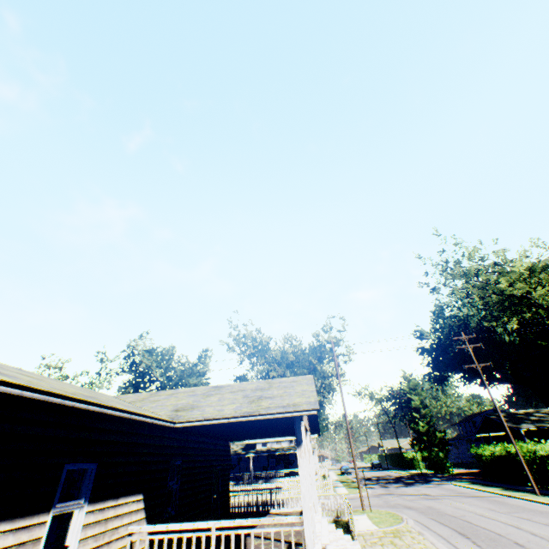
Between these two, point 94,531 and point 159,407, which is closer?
point 94,531

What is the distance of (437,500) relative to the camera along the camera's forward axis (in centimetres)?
2059

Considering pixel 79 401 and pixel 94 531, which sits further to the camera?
pixel 94 531

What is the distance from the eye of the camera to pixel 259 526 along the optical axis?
12.0m

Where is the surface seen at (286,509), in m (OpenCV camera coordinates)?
(0.68, 12.83, 14.96)

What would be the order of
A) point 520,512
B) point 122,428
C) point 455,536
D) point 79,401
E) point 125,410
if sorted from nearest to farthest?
point 79,401, point 125,410, point 122,428, point 455,536, point 520,512

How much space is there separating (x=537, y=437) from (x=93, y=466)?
5246 cm

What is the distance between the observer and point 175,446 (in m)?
10.6

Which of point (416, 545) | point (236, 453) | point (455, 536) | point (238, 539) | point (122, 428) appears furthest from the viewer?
point (236, 453)

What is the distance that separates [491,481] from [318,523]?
91.6 feet

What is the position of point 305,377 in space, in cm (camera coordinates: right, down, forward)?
(152, 502, 1332)

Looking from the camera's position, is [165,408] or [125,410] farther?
[165,408]

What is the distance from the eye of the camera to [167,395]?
1309 cm

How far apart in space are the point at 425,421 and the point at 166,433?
64.2 meters

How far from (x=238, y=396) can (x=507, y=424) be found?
40420 mm

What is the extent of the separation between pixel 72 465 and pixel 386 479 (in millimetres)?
46892

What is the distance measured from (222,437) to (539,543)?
529 inches

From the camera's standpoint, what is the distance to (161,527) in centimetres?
744

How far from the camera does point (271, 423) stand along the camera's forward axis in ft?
34.2

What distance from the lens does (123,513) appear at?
7.44 metres

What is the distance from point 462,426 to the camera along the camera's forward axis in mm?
70062

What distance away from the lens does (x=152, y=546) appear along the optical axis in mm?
8414

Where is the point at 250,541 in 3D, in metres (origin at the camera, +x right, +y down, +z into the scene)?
(-0.87, 9.48, 9.73)
